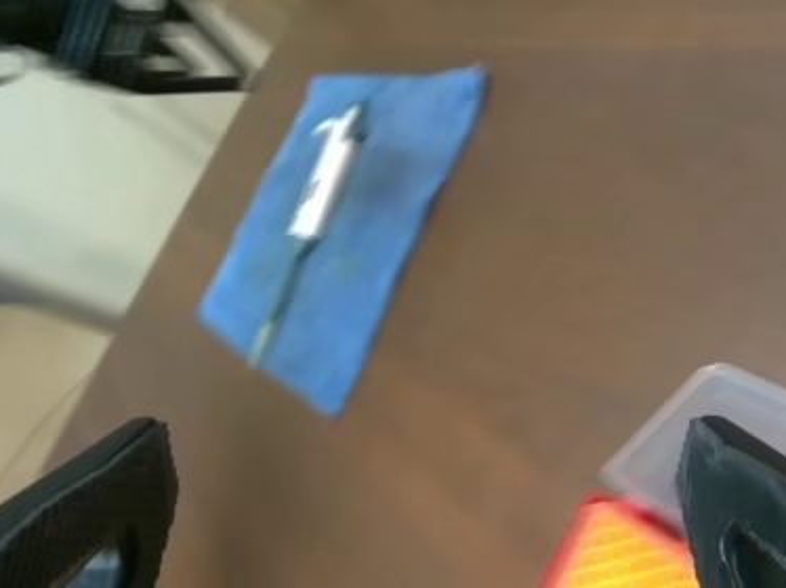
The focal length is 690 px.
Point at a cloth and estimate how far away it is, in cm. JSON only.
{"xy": [421, 106], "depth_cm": 63.5}
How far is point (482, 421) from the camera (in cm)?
43.9
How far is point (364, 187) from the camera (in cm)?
64.3
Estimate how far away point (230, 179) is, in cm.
87.2
